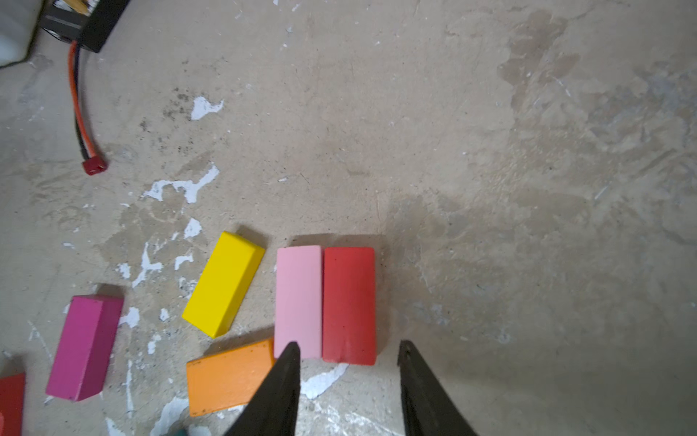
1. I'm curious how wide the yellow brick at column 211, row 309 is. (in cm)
3.0cm
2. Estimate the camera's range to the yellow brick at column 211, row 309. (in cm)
15.6cm
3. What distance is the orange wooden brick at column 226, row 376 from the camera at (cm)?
14.6cm
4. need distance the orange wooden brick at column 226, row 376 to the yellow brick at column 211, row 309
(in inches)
1.5in
